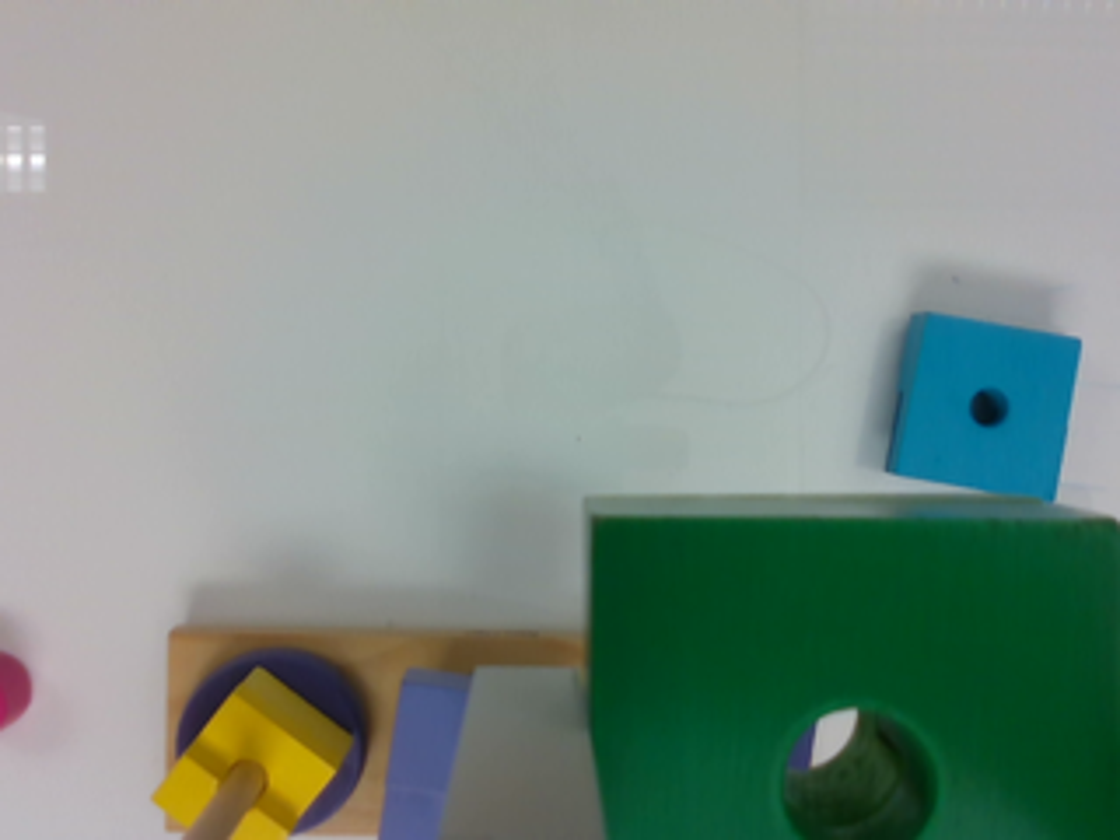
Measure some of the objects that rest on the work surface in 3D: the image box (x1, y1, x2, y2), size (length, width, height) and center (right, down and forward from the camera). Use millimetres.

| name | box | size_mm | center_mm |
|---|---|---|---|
| blue square block | [886, 312, 1082, 500] | [71, 70, 25] | [179, -6, 468] |

